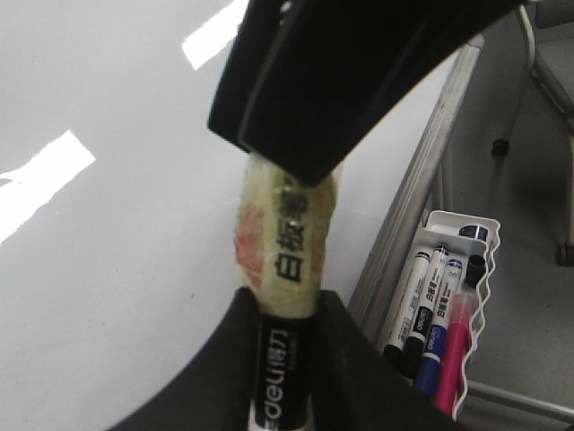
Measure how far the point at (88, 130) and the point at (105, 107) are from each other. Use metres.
0.017 metres
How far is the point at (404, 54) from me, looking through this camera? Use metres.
0.080 metres
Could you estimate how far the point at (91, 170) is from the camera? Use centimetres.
21.5 centimetres
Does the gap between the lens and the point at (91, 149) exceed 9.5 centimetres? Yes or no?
Yes
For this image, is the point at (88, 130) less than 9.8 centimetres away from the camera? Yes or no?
No
